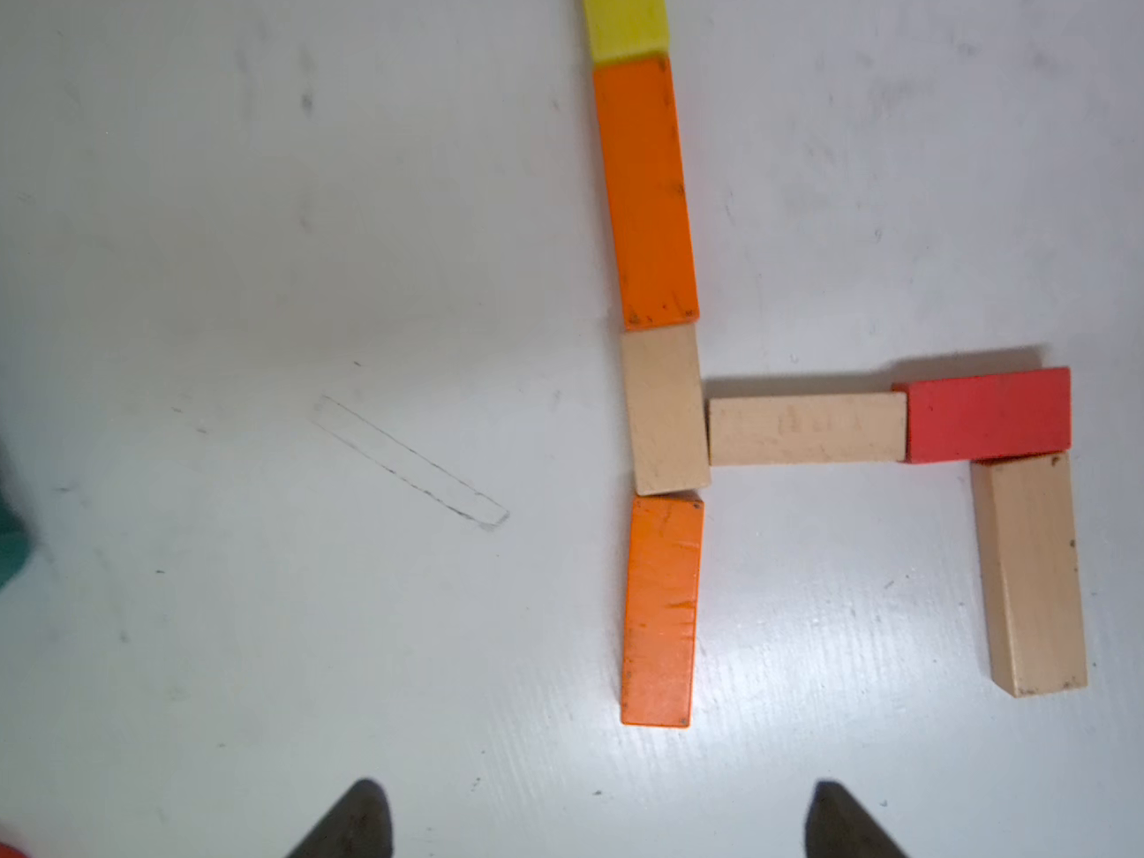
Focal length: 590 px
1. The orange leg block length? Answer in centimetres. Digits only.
8.9
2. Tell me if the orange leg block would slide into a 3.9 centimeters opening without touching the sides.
yes
